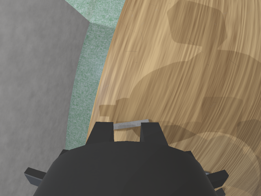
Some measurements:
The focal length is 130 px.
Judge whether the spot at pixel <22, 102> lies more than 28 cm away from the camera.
Yes.
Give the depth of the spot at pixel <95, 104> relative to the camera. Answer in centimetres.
11.2 cm.
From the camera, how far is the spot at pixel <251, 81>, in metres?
0.108 m.
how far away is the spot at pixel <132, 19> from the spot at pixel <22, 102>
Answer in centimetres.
54.6 cm.
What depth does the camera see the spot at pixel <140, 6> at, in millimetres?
88 mm.
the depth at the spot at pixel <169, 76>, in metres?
0.106 m.
